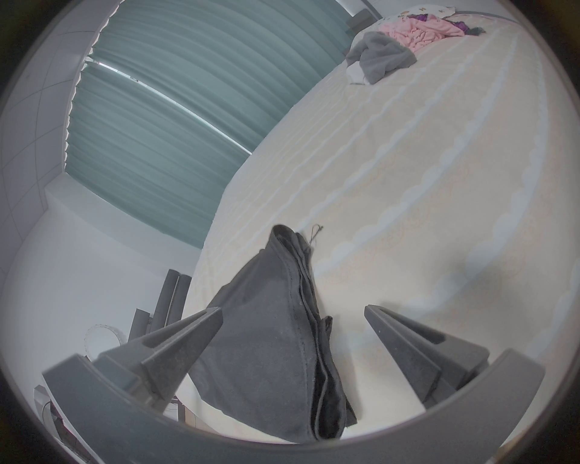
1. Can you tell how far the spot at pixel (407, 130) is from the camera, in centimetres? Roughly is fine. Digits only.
14
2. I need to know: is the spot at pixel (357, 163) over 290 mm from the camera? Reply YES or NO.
NO
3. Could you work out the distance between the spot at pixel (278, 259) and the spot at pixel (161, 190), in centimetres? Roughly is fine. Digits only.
211
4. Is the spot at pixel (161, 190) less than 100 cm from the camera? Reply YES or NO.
NO
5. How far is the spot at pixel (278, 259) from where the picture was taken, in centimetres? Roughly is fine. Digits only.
18
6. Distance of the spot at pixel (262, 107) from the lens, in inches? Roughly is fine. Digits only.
46
